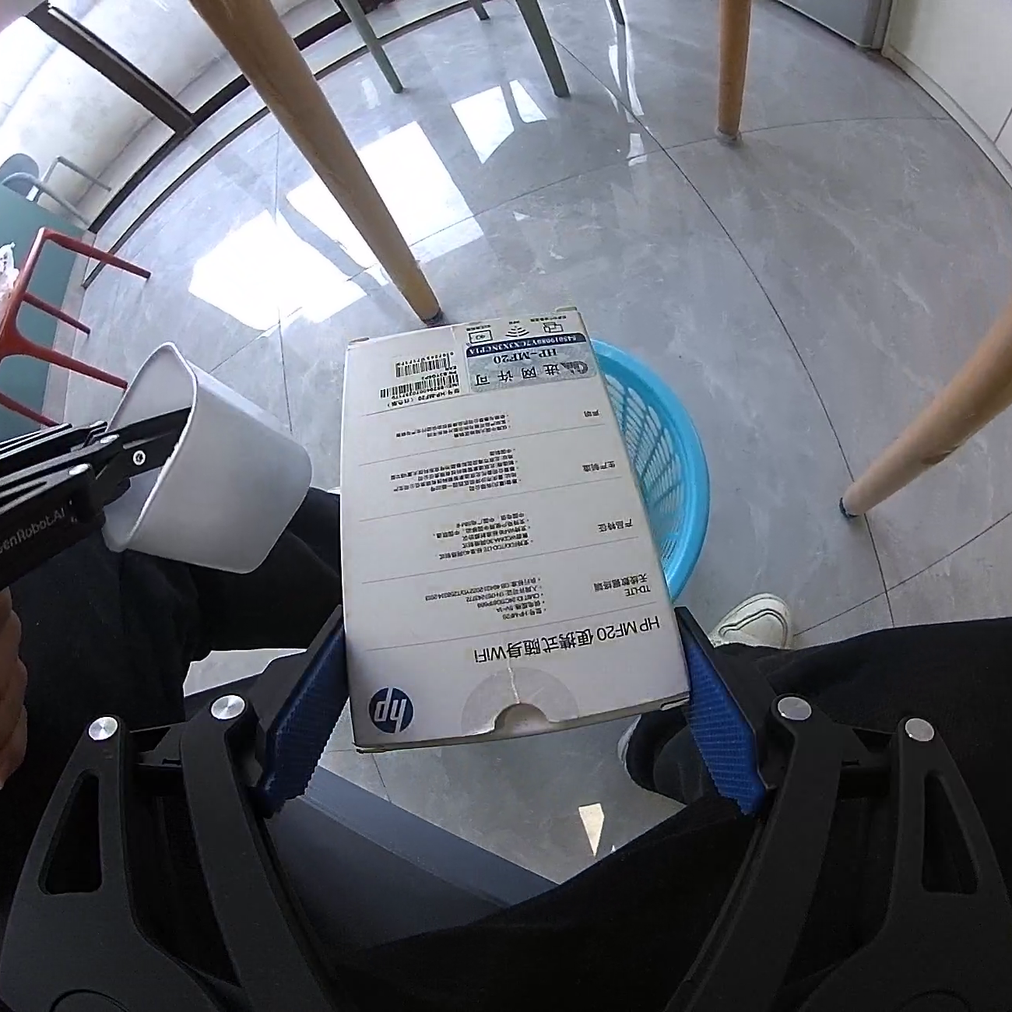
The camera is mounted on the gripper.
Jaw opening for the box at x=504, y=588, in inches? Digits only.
3.0
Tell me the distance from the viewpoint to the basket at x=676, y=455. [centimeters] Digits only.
37.0
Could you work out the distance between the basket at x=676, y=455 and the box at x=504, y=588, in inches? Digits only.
11.8
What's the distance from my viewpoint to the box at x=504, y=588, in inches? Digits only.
4.3
